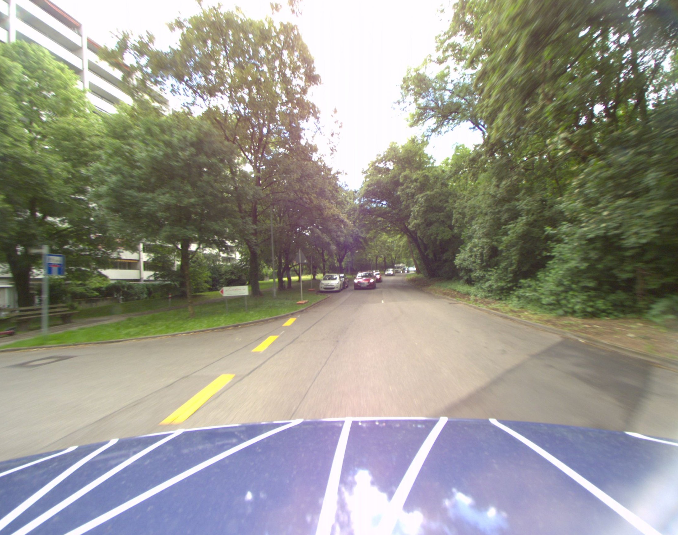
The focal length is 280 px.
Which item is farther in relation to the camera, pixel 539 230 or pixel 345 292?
pixel 345 292

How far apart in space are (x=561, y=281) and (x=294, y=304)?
463 inches

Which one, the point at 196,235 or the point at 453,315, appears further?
the point at 196,235

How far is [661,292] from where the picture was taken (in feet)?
22.6

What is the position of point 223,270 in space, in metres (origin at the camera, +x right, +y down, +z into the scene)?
(-17.24, 0.52, 42.69)

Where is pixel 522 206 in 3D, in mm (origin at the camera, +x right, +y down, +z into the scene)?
(7151, -2369, 10741)

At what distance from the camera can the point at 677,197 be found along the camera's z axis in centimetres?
628

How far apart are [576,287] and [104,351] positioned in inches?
518

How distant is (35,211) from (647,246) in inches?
1097

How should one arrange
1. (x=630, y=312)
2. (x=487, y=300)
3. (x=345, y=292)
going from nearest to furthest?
1. (x=630, y=312)
2. (x=487, y=300)
3. (x=345, y=292)

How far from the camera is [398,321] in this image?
9927mm

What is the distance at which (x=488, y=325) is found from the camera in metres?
8.60

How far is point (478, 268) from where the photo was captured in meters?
14.5

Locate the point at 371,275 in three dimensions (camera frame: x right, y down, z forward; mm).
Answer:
(3192, 862, 27643)

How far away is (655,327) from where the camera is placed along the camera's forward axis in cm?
558

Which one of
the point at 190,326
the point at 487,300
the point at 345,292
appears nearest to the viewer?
the point at 190,326

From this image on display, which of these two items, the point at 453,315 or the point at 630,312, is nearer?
the point at 630,312

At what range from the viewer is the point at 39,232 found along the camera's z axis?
42.8 feet

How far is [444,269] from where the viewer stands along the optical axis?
82.7 feet

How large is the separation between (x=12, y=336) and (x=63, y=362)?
6.32 m

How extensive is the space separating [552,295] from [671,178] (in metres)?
3.70

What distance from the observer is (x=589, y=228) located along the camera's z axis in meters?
8.26

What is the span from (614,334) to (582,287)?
6.35ft
